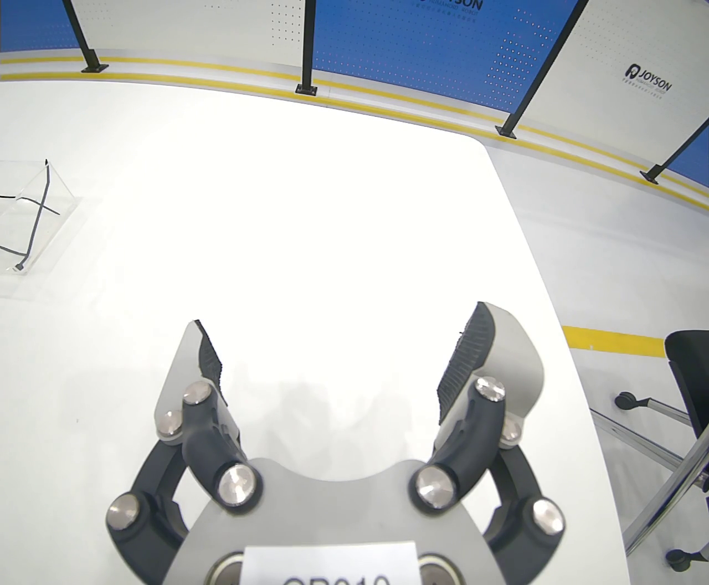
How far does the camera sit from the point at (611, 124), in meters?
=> The camera sees the point at (611, 124) at a depth of 1.965 meters.
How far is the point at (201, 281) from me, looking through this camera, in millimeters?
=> Relative to the camera, the point at (201, 281) sits at a depth of 232 millimeters.
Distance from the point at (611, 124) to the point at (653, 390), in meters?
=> The distance separating the point at (653, 390) and the point at (611, 124) is roughly 2.073 meters.
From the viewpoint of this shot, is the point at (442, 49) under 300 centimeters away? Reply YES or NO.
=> YES.
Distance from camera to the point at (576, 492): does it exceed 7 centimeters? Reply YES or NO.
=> YES.
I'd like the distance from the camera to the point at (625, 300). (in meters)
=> The z-distance from the camera to the point at (625, 300) is 1.177 meters.
